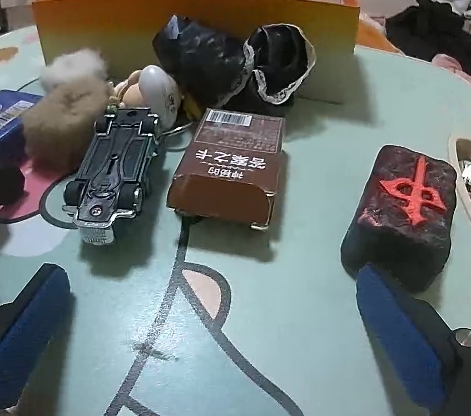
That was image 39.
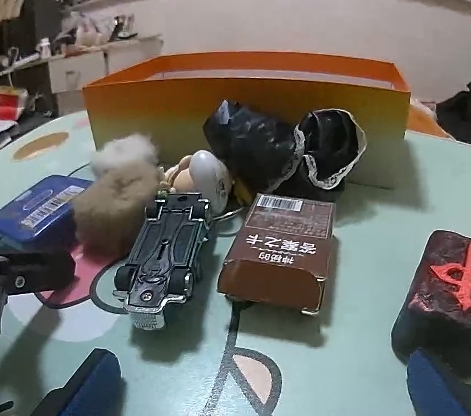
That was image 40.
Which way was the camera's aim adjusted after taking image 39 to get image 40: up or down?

Up.

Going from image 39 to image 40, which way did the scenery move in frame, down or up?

Down.

